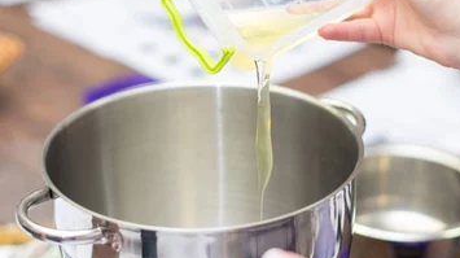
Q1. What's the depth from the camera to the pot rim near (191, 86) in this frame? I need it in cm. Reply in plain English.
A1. The pot rim near (191, 86) has a depth from the camera of 91.4 cm.

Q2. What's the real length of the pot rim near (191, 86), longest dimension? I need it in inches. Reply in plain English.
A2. The estimated length of the pot rim near (191, 86) is 7.9 in.

